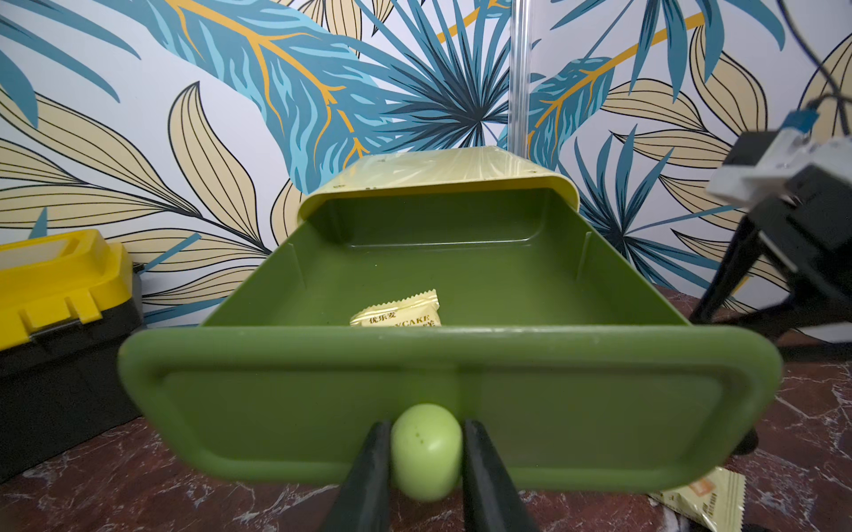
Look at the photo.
<question>width of the pale green knob seen at (427, 431)?
1) 2cm 2) 4cm</question>
<answer>1)</answer>
<question>Estimate the camera's range to the pale green knob seen at (427, 431).
1) 8cm 2) 4cm 3) 1cm 4) 2cm</question>
<answer>1)</answer>
